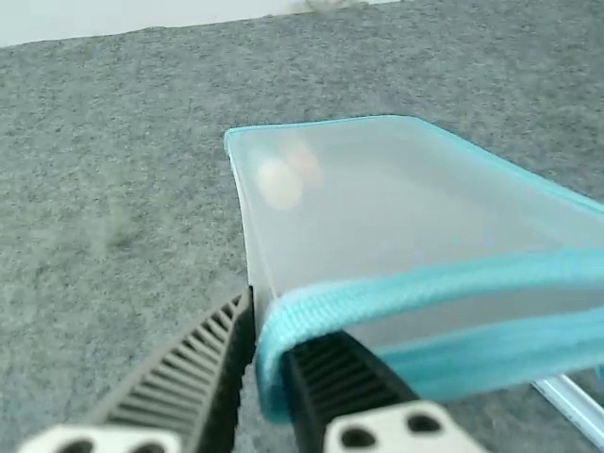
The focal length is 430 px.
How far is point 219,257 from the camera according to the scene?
0.732 feet

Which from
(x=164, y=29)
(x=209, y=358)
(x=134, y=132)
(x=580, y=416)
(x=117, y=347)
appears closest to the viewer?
(x=209, y=358)

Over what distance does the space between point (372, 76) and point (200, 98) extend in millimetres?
117

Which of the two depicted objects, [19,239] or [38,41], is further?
[38,41]

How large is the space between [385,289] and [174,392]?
0.171ft

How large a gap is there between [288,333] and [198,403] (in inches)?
1.03

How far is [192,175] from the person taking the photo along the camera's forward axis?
0.254m

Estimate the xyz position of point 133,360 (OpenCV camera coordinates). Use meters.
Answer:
(-0.078, 0.061, 0.198)

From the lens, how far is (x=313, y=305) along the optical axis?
0.102 meters

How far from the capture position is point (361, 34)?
0.314 meters

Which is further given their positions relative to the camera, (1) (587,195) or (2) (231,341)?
(1) (587,195)

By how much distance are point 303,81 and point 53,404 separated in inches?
9.21

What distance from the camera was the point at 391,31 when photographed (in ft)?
1.022

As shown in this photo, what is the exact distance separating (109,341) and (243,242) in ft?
0.262

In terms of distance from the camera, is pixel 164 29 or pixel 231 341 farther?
pixel 164 29

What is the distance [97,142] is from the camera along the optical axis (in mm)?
276

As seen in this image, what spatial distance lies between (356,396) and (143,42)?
0.332m

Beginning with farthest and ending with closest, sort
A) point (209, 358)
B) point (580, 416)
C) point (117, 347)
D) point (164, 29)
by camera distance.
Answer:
point (164, 29) → point (117, 347) → point (580, 416) → point (209, 358)

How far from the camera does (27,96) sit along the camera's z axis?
0.307 m

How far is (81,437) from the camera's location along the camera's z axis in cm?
7.1

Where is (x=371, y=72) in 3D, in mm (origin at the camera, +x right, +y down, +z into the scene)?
(48, -107, 290)

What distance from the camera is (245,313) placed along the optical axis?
0.114 m

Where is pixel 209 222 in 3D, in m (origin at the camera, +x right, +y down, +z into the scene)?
(-0.051, -0.004, 0.235)
